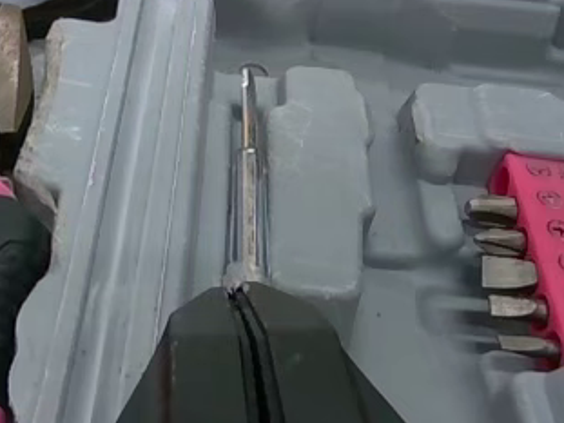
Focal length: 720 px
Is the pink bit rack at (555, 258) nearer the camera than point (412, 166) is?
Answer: yes
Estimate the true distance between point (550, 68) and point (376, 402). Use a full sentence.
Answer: The distance separating point (550, 68) and point (376, 402) is roughly 140 mm.
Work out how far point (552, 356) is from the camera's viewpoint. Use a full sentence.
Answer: Relative to the camera, point (552, 356) sits at a depth of 121 mm.
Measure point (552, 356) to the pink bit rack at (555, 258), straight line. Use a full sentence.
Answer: The actual distance between point (552, 356) and the pink bit rack at (555, 258) is close to 17 mm.
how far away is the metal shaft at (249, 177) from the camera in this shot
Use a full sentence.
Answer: Seen from the camera, the metal shaft at (249, 177) lies at a depth of 128 mm.
